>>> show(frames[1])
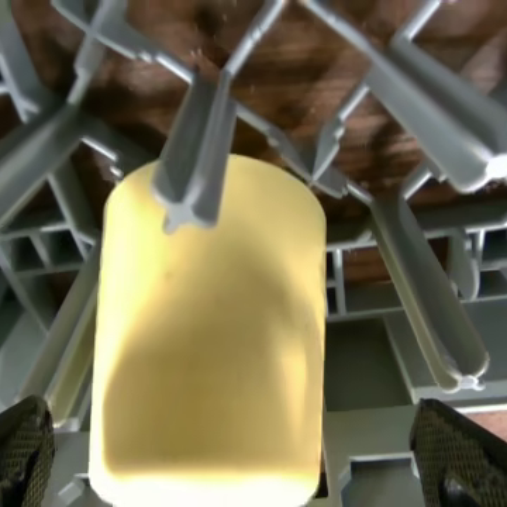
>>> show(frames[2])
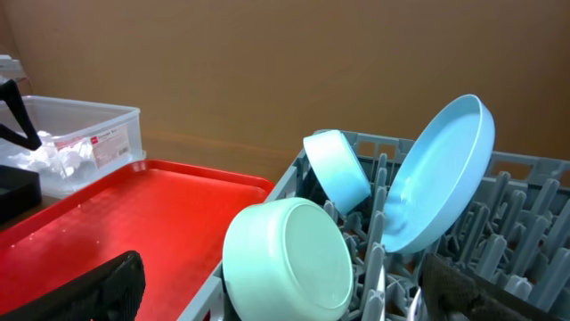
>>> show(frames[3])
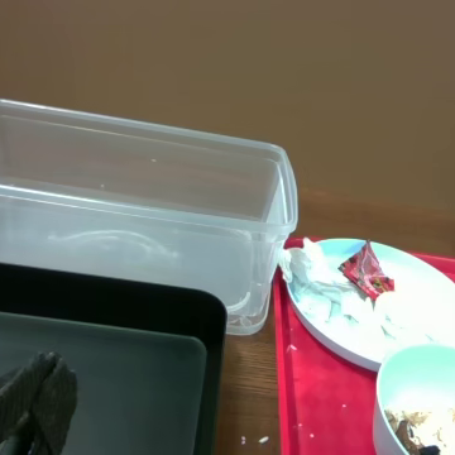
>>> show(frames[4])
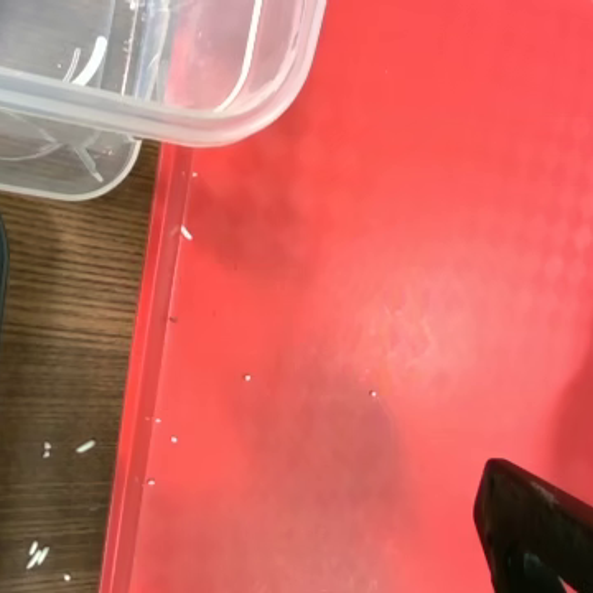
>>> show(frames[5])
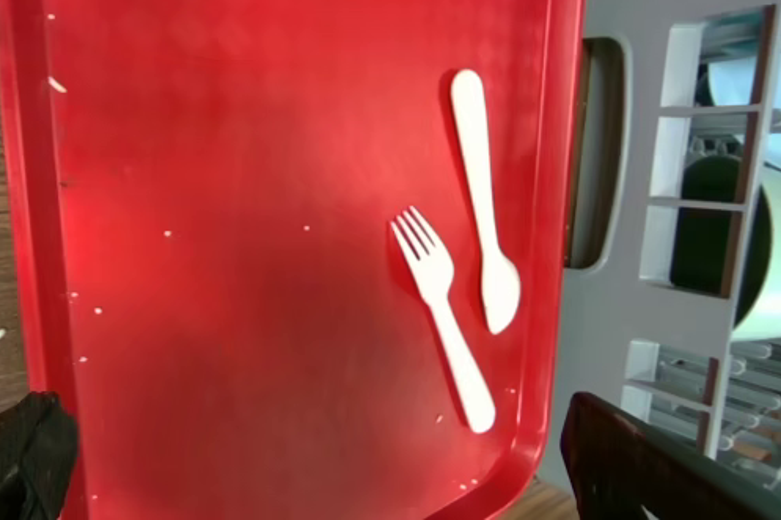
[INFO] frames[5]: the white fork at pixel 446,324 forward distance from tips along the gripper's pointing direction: 162 millimetres
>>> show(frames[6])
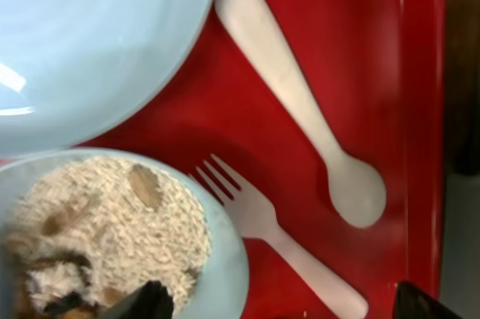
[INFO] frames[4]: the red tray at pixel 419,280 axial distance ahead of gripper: 143 millimetres
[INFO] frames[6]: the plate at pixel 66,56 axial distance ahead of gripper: 76 millimetres
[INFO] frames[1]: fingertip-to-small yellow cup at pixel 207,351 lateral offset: left by 6 millimetres
